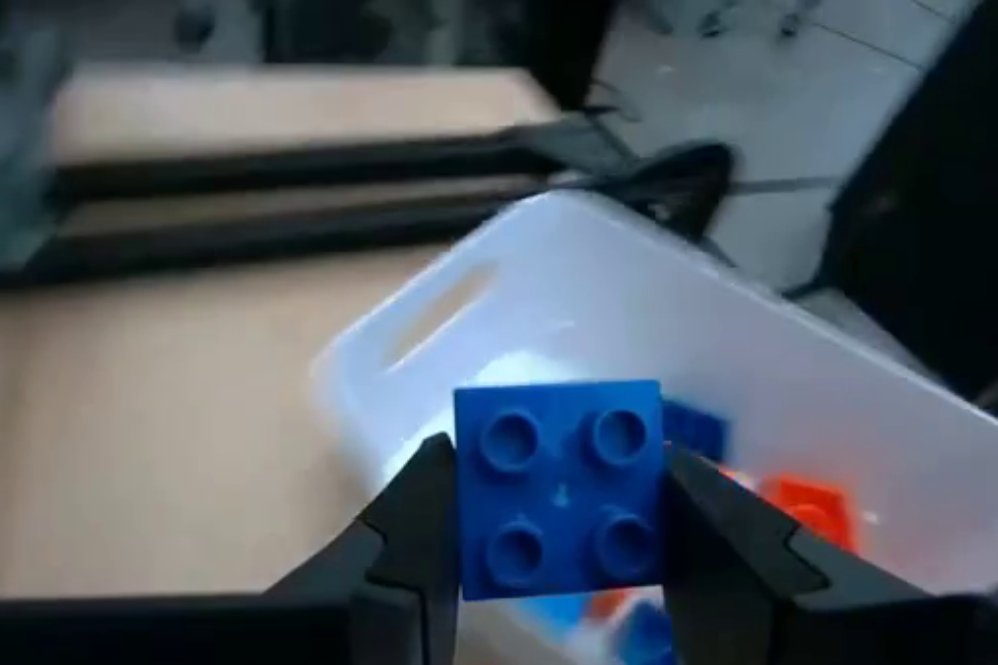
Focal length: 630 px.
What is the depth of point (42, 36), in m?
0.327
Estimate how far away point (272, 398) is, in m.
0.252
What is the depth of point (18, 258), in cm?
26.1
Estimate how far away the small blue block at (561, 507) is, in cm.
8.6
